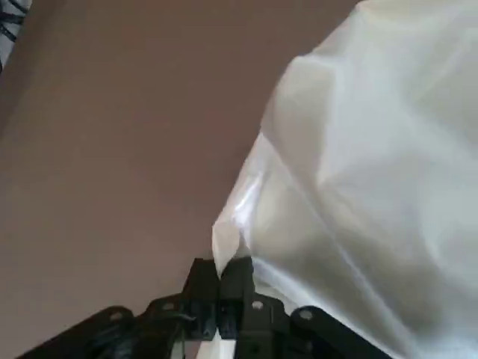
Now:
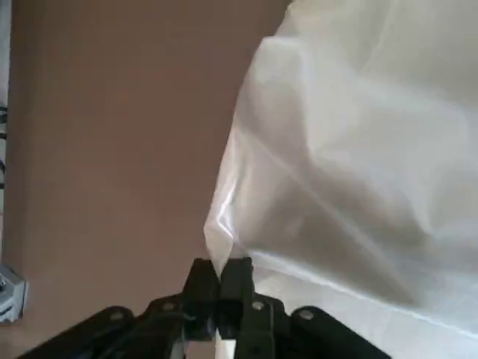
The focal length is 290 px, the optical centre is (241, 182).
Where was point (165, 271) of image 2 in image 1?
[127, 235]
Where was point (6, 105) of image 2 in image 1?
[28, 6]
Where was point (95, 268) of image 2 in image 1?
[56, 208]
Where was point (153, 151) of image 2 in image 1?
[162, 107]
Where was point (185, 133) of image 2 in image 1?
[202, 99]
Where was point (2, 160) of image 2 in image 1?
[2, 62]
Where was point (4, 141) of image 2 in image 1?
[12, 44]
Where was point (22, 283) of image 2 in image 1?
out of view
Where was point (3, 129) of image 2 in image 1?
[15, 31]
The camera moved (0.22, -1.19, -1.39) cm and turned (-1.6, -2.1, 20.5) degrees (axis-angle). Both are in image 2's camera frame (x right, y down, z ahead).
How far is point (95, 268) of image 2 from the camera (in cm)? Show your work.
Same point in image 1: (56, 208)
Lens distortion: small
Without the rotation = (56, 208) rotated by (1.6, 2.1, -20.5) degrees = (90, 259)
Parallax in y = 259 - 268 = -9 px, too small to triangulate
Depth: about 26.7 cm
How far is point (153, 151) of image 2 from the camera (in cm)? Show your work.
Same point in image 1: (162, 107)
Lens distortion: small
Without the rotation = (162, 107) rotated by (1.6, 2.1, -20.5) degrees = (150, 130)
Parallax in y = 130 - 151 = -21 px
Pixels from centre = 130 - 182 = -52 px
Depth = (focal length * move down - pixels from centre * move ahead) / parallax = (290 * (-1.19) - (-52) * (-1.39)) / (-21) = (-345.1 - 72.28) / (-21) = -417.38 / (-21) = 19.9 cm
